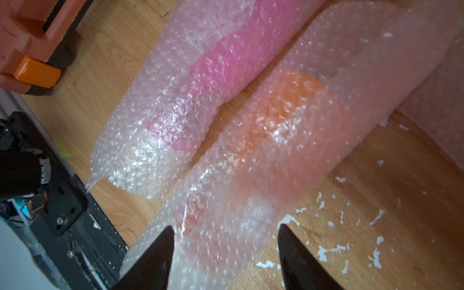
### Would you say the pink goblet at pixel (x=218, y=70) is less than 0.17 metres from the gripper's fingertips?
Yes

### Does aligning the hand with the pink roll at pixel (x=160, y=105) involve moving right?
No

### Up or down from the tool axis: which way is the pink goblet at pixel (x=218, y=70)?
up

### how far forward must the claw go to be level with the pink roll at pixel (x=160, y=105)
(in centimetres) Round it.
8

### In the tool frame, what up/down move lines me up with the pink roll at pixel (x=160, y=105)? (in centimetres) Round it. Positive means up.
5

